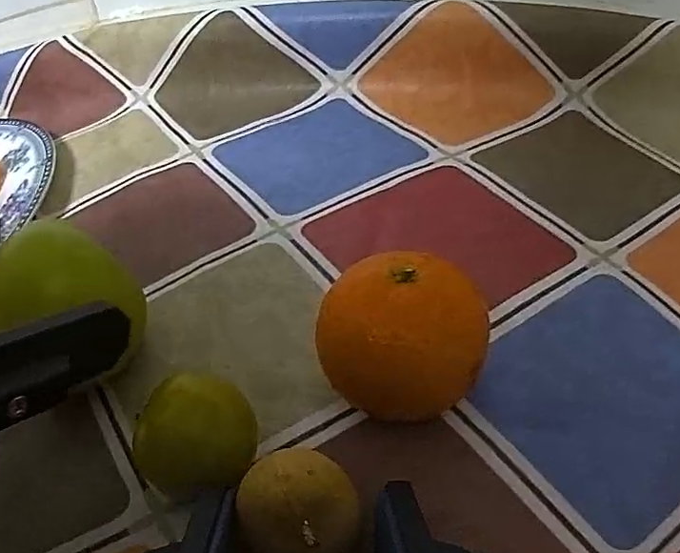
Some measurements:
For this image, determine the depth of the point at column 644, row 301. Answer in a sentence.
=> The point at column 644, row 301 sits 165 mm from the camera.
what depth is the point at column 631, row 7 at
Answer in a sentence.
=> From where the picture was taken, the point at column 631, row 7 is about 242 mm away.
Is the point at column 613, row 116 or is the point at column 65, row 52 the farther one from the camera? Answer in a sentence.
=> Of the point at column 613, row 116 and the point at column 65, row 52, the camera is farther from the point at column 65, row 52.
